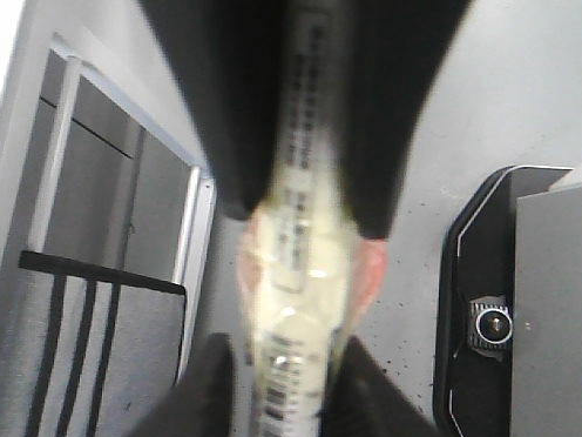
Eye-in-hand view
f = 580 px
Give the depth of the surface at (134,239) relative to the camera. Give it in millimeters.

1100 mm.

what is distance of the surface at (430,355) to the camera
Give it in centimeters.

100.7 cm.

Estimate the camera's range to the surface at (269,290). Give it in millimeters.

96 mm.

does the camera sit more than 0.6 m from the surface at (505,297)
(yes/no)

Yes.

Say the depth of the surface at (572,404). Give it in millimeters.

662 mm.

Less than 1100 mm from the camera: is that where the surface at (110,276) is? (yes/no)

Yes.

